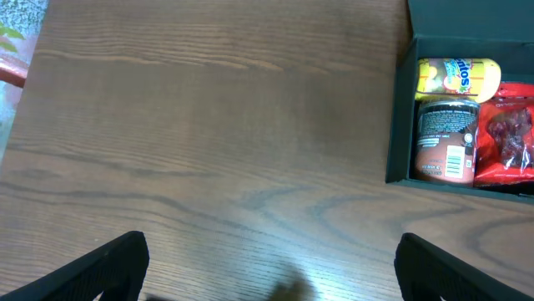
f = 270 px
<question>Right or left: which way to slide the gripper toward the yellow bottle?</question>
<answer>right</answer>
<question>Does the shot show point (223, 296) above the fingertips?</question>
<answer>no</answer>
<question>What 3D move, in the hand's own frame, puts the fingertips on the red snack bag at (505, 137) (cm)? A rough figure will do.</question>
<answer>right: 29 centimetres, down: 6 centimetres, forward: 23 centimetres</answer>
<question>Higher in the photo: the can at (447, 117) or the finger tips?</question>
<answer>the can at (447, 117)</answer>
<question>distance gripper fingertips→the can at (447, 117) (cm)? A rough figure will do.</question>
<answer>32 centimetres</answer>
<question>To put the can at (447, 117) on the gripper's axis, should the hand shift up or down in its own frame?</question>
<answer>down</answer>
